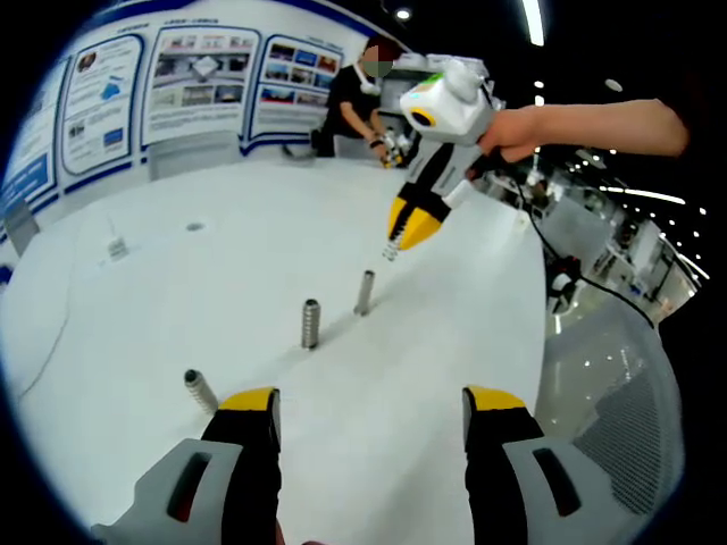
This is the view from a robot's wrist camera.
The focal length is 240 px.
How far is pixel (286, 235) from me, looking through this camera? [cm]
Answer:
about 40.3 cm
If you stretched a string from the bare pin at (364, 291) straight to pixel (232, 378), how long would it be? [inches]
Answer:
about 6.4 in
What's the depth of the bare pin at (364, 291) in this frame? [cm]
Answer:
about 26.2 cm
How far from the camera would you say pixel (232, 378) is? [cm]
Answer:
about 17.7 cm
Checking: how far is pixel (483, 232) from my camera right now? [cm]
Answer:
about 66.7 cm
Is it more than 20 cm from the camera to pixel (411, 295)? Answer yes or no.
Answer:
yes
